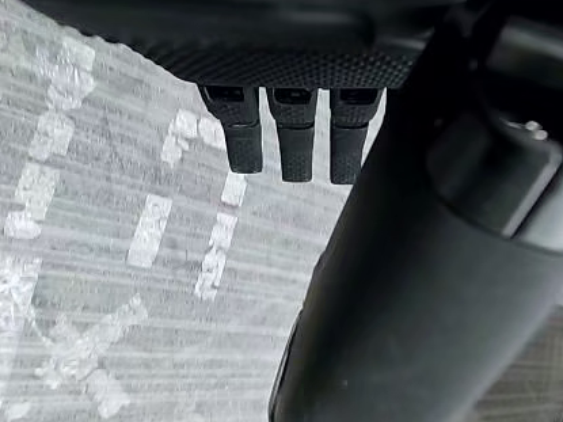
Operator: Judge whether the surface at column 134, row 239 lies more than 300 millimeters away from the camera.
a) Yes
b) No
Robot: a
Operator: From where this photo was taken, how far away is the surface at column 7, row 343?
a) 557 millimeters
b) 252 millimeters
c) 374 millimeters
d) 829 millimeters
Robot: a
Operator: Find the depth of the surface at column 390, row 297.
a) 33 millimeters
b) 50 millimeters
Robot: b
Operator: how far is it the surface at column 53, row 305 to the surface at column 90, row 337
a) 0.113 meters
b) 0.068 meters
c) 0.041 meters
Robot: b
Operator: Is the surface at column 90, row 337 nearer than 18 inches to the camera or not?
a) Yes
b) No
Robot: b
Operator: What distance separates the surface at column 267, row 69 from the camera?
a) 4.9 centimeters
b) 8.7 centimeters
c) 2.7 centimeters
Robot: b
